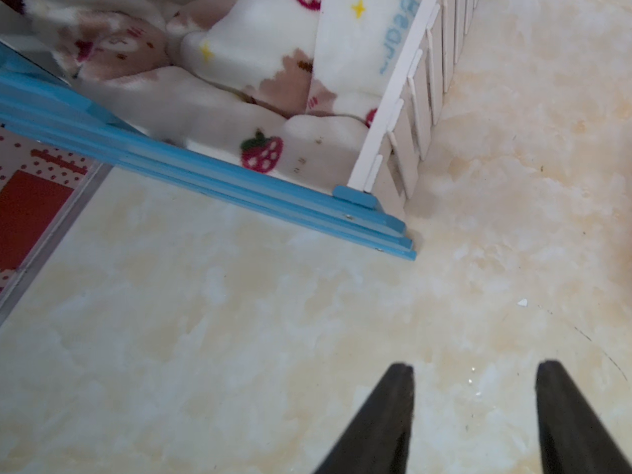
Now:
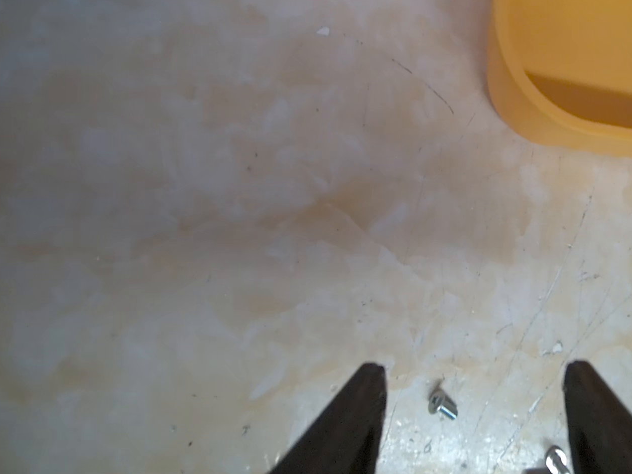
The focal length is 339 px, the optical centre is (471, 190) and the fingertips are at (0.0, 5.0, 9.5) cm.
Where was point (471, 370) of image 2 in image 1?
out of view
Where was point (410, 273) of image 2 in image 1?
out of view
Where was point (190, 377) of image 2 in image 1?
out of view
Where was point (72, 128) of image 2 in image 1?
[347, 384]
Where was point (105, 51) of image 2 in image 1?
[375, 321]
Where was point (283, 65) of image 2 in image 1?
[493, 333]
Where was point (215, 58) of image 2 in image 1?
[446, 326]
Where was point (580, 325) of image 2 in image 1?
out of view
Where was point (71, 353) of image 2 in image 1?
out of view
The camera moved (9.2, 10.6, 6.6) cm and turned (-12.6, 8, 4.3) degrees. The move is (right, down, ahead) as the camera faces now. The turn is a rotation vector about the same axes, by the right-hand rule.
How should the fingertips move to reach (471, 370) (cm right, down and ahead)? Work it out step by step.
Same point in image 1: out of view, so can't triangulate
Depth by eye ≈ 19.1 cm
Right of the camera ≈ 0.0 cm
Down from the camera ≈ 9.5 cm
From the fingertips = (right, down, depth) - fingertips = (0.0, 9.5, 19.1) - (0.0, 5.0, 9.5) = (0.0, 4.5, 9.6) cm
Would closing now pinch that exact spot? no
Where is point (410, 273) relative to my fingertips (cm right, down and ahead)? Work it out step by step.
Same point in image 1: out of view, so can't triangulate
Depth by eye ≈ 19.1 cm
Right of the camera ≈ -3.4 cm
Down from the camera ≈ 4.4 cm
From the fingertips = (right, down, depth) - fingertips = (-3.4, 4.4, 19.1) - (0.0, 5.0, 9.5) = (-3.4, -0.6, 9.6) cm
Would closing now pinch that exact spot? no
